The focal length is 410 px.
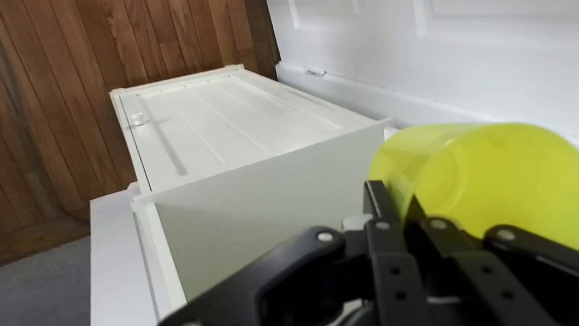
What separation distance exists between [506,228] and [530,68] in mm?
533

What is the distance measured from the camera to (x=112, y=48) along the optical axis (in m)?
1.25

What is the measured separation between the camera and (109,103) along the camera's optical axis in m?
1.29

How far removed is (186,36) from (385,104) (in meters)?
0.73

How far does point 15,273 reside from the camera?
1.34 metres

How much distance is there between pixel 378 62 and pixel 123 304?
72.9 centimetres

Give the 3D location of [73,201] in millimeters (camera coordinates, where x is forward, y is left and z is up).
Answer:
(1335, 680, -122)

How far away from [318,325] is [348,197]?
21.30 inches

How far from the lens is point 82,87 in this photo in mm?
1244

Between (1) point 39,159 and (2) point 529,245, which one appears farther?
(1) point 39,159

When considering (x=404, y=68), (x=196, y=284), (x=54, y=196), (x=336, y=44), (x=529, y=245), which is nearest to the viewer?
(x=529, y=245)

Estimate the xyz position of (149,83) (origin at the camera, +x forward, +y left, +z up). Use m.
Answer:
(1.294, 0.430, 0.246)

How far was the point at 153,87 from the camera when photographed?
124.6 centimetres

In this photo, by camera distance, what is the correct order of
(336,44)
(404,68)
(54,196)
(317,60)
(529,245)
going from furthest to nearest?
(54,196), (317,60), (336,44), (404,68), (529,245)

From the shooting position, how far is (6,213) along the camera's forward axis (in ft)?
4.17

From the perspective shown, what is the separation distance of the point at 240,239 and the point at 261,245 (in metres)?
0.04

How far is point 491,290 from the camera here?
0.09m

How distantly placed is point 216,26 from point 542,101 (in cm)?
105.1

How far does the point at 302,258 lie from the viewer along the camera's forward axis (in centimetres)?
10.9

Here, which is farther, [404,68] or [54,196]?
[54,196]

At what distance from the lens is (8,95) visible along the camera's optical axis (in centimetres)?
117.6

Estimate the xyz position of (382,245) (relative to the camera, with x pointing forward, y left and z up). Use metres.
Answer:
(0.115, -0.027, -0.023)

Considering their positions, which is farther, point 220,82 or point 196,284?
point 220,82
